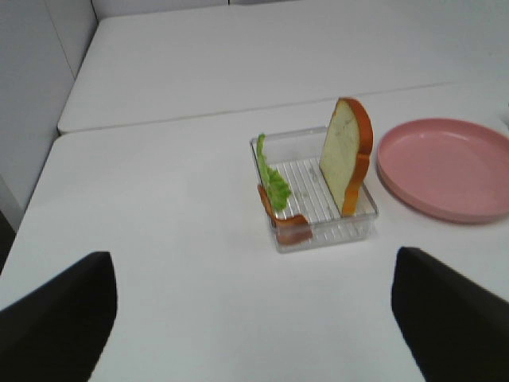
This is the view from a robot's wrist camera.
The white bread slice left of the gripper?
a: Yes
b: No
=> b: No
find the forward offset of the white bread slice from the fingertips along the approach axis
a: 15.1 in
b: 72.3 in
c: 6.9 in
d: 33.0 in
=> a: 15.1 in
